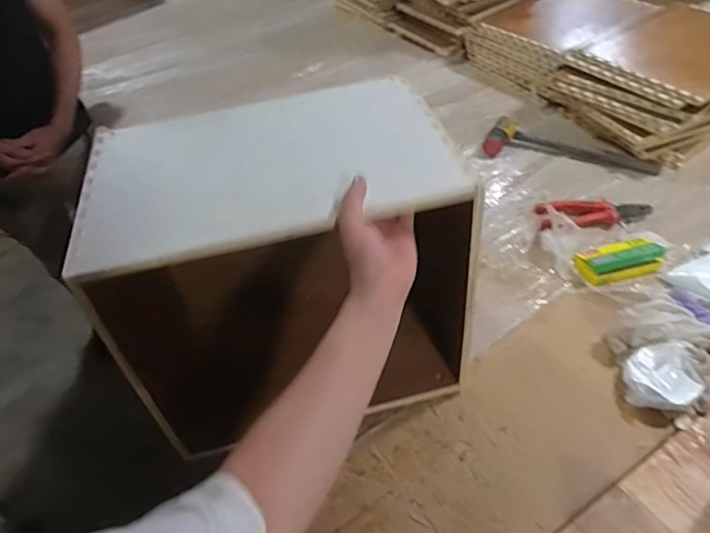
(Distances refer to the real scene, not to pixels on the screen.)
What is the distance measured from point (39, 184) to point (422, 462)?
109.8 cm

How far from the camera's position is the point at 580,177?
1040 mm

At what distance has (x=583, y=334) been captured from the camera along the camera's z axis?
0.785 meters

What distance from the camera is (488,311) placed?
81.0cm

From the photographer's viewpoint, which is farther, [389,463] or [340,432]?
[389,463]

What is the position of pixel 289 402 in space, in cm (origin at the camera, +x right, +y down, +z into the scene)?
(-5.4, 11.2, 43.8)

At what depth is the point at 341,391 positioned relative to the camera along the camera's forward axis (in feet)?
1.483

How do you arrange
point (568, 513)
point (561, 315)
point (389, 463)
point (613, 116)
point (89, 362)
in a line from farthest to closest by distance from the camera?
point (89, 362) → point (613, 116) → point (561, 315) → point (389, 463) → point (568, 513)

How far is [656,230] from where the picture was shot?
91.8cm

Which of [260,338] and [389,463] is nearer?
[389,463]

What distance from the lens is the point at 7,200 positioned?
1260 mm

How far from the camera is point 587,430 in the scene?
2.253 ft

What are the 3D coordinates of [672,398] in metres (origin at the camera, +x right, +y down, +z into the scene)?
(0.399, 0.165, 0.666)

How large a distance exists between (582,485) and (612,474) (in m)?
0.039

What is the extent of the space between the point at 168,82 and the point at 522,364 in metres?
1.189

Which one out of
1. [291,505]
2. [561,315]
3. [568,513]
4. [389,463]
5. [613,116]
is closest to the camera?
[291,505]

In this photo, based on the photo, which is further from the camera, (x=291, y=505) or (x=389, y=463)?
(x=389, y=463)

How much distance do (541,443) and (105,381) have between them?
4.604 ft

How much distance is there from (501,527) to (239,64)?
1.199 m

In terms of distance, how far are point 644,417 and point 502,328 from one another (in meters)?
0.217

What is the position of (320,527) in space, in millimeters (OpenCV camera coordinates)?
(-41, 312, 633)

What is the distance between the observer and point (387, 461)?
2.236 feet

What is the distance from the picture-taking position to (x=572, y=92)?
3.565 ft
